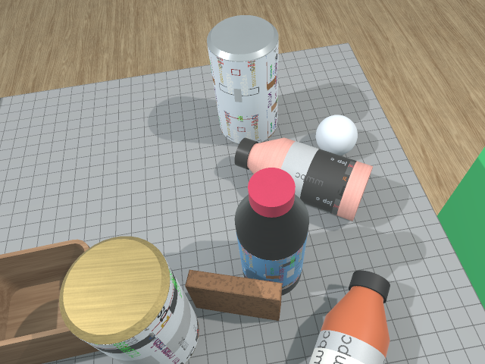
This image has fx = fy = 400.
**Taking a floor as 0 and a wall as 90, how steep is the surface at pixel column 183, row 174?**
~0°.

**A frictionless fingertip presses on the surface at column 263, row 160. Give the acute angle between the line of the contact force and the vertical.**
~46°.

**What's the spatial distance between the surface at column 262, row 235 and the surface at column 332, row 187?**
~11.2 centimetres.

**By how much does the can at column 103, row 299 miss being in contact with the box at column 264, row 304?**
~0.3 centimetres.

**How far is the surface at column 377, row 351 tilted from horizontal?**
~41°.

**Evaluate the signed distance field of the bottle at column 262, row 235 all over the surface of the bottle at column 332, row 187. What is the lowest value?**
~3.7 centimetres.

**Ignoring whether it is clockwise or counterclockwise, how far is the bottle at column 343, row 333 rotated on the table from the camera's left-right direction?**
~65°.

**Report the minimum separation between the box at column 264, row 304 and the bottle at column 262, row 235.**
~0.6 centimetres.

